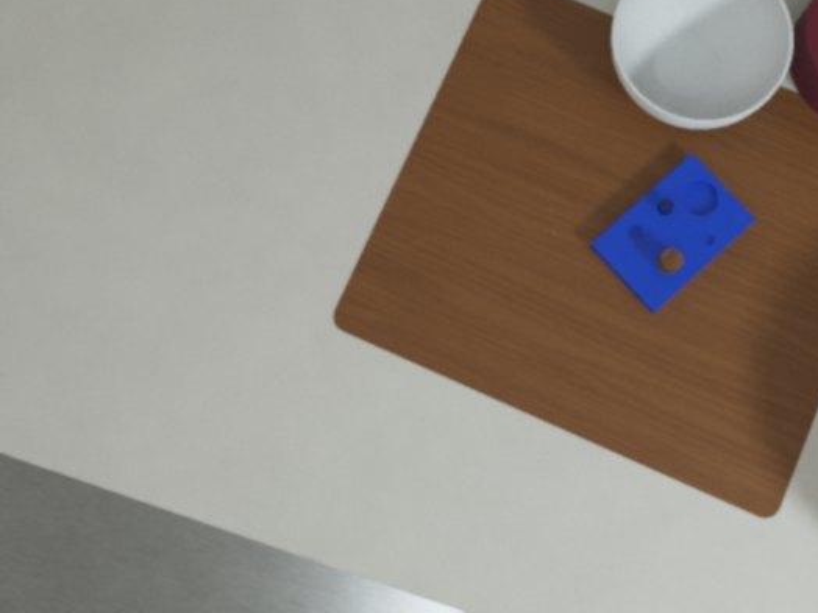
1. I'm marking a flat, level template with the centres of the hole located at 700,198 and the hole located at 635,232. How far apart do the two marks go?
2.1 inches
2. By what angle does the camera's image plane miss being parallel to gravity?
82 degrees
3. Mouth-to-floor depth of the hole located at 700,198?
0.2 inches
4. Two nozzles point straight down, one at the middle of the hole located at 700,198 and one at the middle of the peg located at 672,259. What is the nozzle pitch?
2.0 inches
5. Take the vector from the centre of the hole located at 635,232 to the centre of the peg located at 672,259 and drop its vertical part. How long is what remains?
1.2 inches
